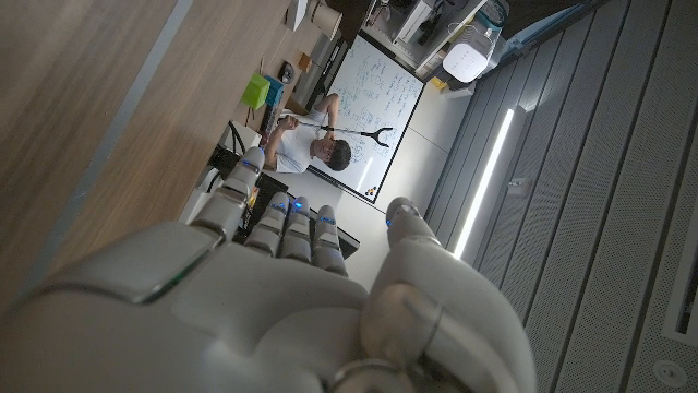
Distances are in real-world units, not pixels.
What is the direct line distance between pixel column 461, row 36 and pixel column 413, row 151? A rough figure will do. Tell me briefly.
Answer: I'd say 1.0m.
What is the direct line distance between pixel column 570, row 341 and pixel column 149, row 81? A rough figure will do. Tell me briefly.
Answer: I'd say 1.6m.
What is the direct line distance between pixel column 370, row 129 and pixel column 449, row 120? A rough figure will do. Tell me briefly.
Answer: I'd say 1.1m.
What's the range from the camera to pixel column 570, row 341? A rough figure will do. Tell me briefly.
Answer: Estimated at 1.1m.
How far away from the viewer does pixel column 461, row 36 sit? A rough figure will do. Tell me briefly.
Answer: Roughly 1.8m.
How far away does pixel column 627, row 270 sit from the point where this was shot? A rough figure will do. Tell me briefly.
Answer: It's roughly 1.0m from the lens.
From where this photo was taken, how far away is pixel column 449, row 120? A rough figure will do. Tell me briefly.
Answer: That's 2.6m.
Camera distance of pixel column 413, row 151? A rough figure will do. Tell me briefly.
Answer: The depth is 2.5m.
